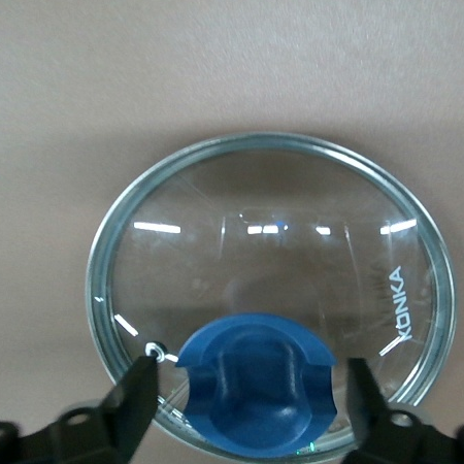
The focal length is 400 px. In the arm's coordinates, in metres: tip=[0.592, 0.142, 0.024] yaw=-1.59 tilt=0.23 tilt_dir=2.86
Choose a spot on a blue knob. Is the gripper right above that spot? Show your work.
Blue knob: at (254, 388)
Where the gripper would land: (253, 372)
Gap right in the image ≈ 0.002 m
Gap up in the image ≈ 0.004 m
Image right, in the arm's axes = (cos(yaw), sin(yaw)) = (cos(-1.59), sin(-1.59)) = (-0.019, -1.000)
Image up, in the arm's axes = (-sin(yaw), cos(yaw)) = (1.000, -0.019)
Move = gap right × image right + gap up × image up = 0.002 × (-0.019, -1.000) + 0.004 × (1.000, -0.019) = (0.004, -0.002) m
Target = tip + move = (0.592, 0.142) + (0.004, -0.002) = (0.596, 0.140) m
Distance to move = √(0.004² + (-0.002)²) = 0.004 m
Lined up (within 0.02 m)? 0.004 < 0.02, so yes
